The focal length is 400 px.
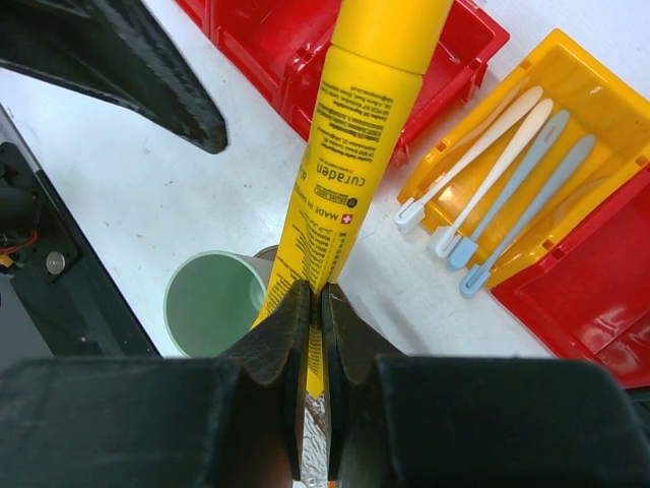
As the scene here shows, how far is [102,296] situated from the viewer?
20.00 inches

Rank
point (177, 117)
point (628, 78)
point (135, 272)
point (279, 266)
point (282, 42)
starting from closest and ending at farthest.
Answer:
point (177, 117), point (279, 266), point (628, 78), point (282, 42), point (135, 272)

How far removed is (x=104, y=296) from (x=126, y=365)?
546 mm

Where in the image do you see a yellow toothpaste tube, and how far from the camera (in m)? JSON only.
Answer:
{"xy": [358, 133], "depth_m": 0.113}

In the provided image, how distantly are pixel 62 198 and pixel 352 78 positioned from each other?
0.548 meters

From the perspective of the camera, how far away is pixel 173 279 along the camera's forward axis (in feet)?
0.991

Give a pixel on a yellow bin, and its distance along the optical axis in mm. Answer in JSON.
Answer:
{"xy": [569, 71], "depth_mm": 316}

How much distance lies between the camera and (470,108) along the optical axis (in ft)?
1.276

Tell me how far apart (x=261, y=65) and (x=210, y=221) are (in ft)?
0.593

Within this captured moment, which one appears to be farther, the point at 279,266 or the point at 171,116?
the point at 279,266

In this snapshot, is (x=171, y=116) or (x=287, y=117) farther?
(x=287, y=117)

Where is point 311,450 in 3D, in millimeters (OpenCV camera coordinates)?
(-11, 190, 363)

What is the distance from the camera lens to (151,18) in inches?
3.38

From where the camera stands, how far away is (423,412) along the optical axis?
1.20 inches

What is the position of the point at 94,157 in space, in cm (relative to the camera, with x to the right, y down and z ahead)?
(-29.4, -11.0, 51.2)

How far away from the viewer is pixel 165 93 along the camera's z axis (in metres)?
0.092

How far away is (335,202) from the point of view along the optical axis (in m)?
0.123

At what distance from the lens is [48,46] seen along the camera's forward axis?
0.108m

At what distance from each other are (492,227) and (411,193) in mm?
79
